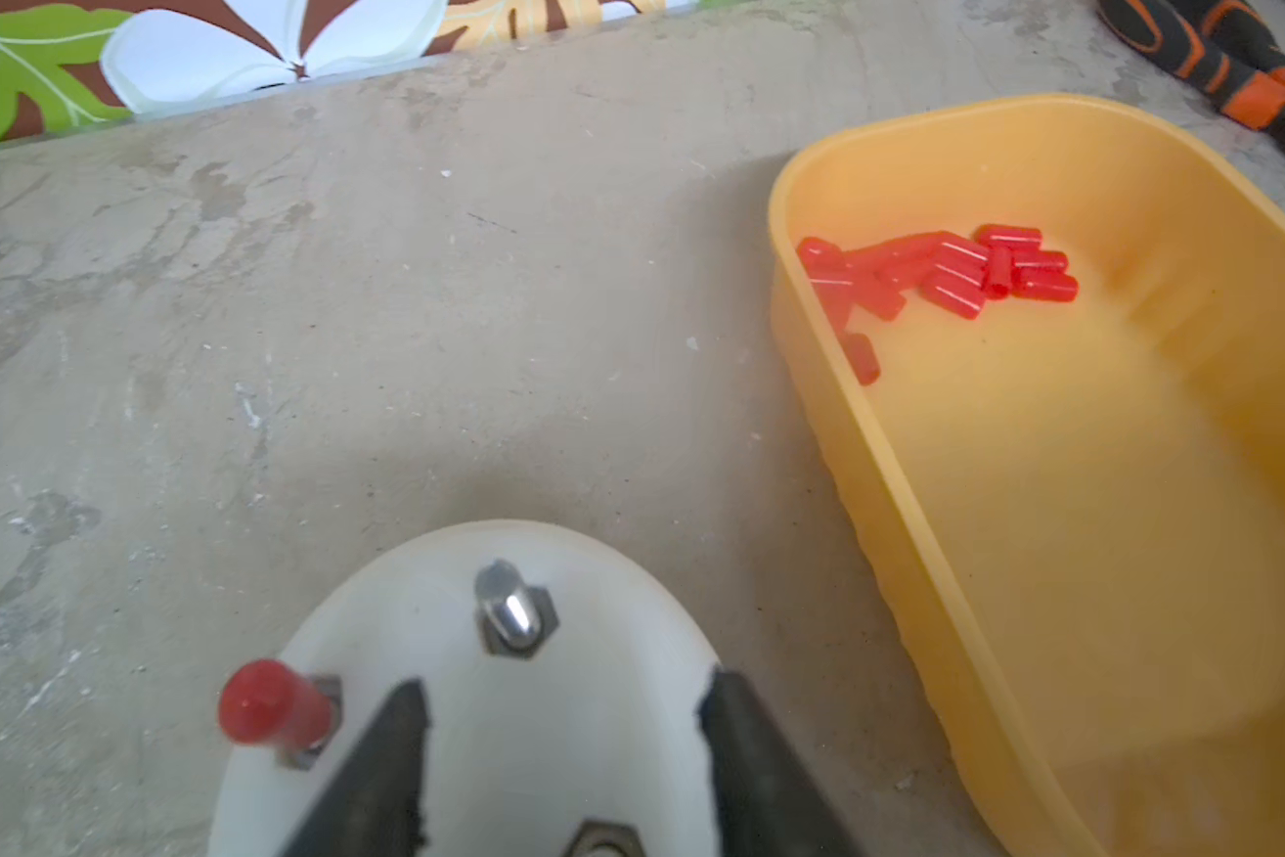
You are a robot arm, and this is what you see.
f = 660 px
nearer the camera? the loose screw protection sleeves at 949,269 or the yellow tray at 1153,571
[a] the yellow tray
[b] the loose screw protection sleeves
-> a
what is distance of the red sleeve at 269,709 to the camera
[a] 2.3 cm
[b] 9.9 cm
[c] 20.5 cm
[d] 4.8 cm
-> b
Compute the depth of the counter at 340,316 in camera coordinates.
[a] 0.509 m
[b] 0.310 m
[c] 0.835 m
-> b
